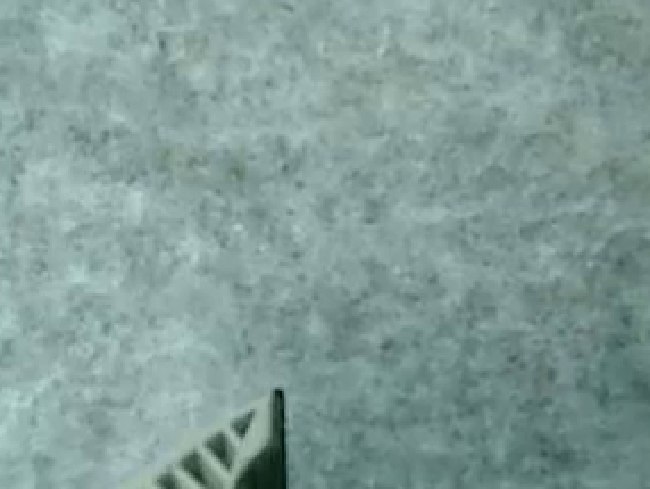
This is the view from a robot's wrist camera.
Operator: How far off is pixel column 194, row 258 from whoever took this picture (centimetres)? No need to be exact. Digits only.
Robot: 14
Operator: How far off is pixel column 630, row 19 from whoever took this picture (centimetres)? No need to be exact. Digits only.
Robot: 15
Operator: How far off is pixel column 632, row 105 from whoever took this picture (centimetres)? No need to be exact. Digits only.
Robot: 15
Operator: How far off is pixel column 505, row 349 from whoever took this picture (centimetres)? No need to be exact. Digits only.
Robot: 14
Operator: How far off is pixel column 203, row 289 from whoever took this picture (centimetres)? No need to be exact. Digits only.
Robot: 14
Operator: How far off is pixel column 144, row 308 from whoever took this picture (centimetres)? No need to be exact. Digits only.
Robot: 14
